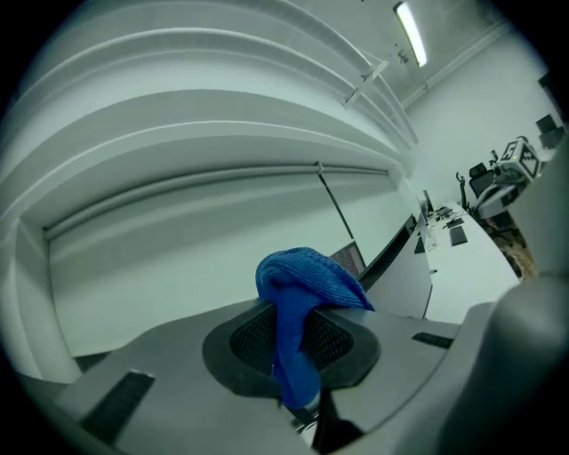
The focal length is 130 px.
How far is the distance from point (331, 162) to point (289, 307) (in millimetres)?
1159

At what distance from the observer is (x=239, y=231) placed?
0.574 meters

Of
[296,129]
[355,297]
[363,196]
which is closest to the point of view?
[355,297]

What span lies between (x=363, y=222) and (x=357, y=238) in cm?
19.6

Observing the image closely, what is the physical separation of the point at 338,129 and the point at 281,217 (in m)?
0.901

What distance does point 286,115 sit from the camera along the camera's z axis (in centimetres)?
65.3

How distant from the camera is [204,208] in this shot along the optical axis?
53.8cm

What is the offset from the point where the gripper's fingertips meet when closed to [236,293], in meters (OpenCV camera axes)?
(-0.207, 0.202, 0.372)

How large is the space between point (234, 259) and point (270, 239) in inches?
7.46

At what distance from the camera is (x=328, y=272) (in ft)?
0.288

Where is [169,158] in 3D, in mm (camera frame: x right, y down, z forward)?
(-473, -285, 404)

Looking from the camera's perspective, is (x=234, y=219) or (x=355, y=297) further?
(x=234, y=219)

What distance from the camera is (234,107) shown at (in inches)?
19.58

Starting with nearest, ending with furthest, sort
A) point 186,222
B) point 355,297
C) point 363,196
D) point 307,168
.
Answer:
point 355,297
point 186,222
point 307,168
point 363,196

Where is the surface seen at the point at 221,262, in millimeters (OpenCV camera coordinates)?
(-258, 135, 499)

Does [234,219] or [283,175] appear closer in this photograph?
[234,219]

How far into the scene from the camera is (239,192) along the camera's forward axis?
63.7cm

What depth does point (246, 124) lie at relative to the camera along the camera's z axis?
1.710ft

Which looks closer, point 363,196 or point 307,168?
point 307,168

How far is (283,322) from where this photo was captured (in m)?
0.087

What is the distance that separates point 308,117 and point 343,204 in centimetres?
66.5

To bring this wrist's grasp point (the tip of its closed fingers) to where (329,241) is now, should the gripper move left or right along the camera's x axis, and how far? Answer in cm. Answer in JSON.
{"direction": "right", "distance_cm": 24.8}

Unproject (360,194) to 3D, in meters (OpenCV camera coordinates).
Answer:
(0.702, -0.332, 1.163)

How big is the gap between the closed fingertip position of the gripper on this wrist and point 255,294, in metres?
0.475

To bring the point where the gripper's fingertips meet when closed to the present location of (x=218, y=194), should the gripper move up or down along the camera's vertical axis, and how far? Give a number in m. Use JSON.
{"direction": "up", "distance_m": 0.219}

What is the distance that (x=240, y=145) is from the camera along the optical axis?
0.533 m

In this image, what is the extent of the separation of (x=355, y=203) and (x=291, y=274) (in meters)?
1.154
